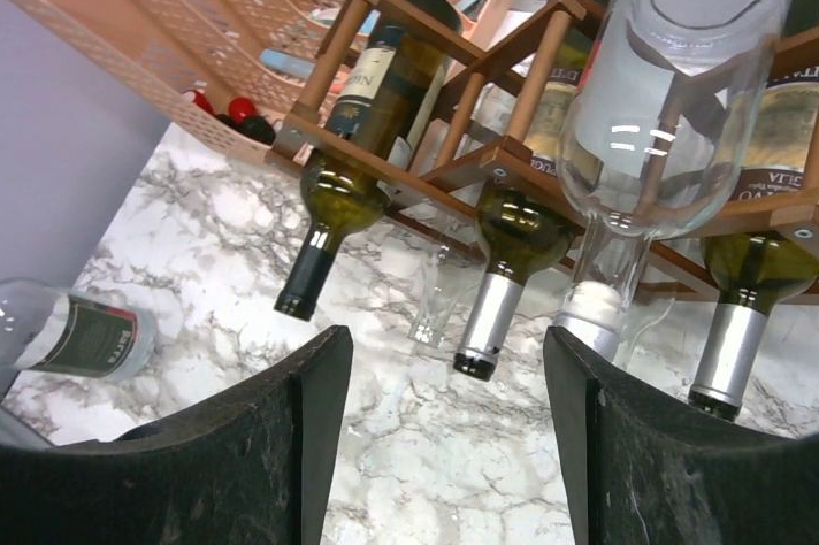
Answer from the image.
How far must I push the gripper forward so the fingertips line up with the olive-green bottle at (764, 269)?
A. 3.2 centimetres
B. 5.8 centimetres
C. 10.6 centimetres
C

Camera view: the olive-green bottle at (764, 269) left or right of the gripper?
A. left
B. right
B

